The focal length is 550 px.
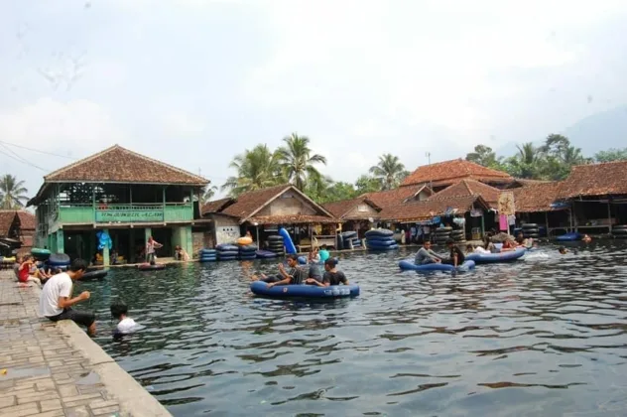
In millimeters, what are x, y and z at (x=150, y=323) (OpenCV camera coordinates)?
(-3396, 2385, 11375)

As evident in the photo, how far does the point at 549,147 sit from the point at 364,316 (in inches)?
2660

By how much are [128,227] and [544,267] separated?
22500mm

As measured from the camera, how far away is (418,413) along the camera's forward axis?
17.6 feet

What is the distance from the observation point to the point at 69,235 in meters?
35.5

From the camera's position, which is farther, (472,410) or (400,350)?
(400,350)

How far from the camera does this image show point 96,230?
3272cm

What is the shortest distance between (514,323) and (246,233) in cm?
2801

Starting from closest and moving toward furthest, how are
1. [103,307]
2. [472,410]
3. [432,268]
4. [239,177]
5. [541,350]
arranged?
[472,410] < [541,350] < [103,307] < [432,268] < [239,177]

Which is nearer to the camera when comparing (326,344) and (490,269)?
(326,344)

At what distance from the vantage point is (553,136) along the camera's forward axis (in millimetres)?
71625

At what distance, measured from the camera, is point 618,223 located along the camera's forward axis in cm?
3659

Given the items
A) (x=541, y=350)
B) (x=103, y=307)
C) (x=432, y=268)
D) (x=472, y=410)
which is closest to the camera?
(x=472, y=410)

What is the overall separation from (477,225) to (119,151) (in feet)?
86.5

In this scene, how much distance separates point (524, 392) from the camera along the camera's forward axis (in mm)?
5852

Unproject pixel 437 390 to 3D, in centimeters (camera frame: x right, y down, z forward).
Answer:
(136, 201, 604)

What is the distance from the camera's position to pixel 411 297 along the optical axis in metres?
13.2

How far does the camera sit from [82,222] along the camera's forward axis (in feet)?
98.5

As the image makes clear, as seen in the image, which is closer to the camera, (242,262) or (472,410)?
(472,410)

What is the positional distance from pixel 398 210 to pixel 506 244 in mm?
22124

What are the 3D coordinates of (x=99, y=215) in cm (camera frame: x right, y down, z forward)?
(-1192, 41, 3047)

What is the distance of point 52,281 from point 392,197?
136ft

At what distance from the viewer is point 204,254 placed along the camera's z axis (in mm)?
32094
